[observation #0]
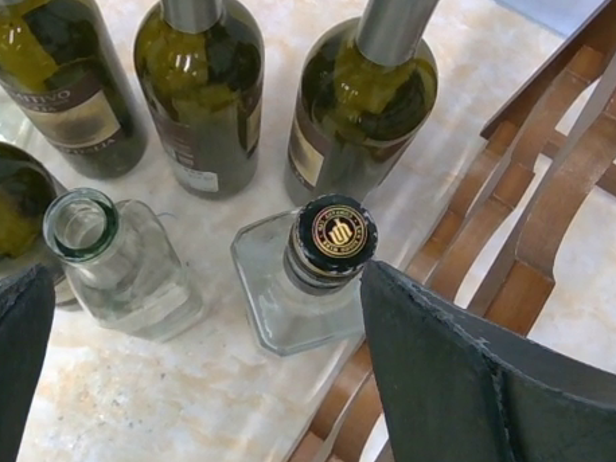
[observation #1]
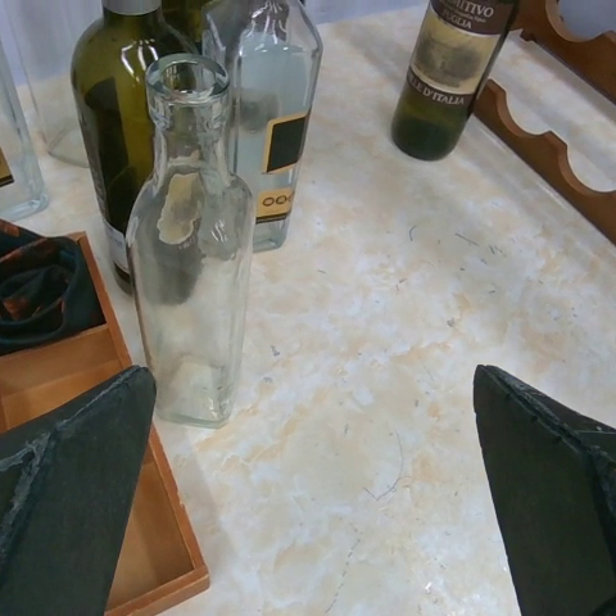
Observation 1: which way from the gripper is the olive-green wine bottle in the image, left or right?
Right

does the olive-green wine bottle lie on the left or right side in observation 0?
Left

